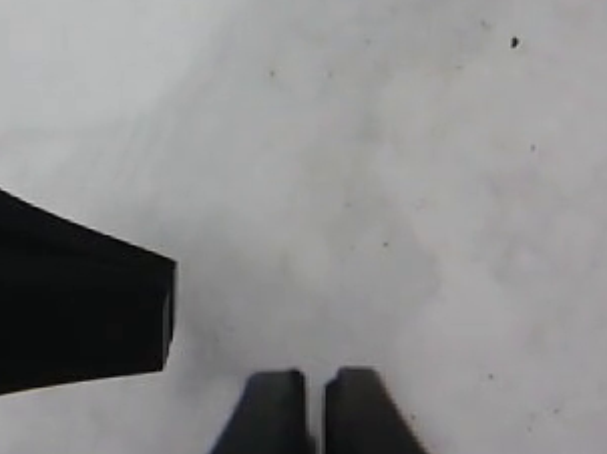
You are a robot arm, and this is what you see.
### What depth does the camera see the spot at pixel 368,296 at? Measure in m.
0.243m

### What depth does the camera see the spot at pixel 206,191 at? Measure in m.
0.291m

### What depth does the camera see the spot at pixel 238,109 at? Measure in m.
0.294m

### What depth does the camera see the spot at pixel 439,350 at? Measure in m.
0.226m

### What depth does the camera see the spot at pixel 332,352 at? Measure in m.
0.244m

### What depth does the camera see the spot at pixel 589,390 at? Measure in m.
0.201m

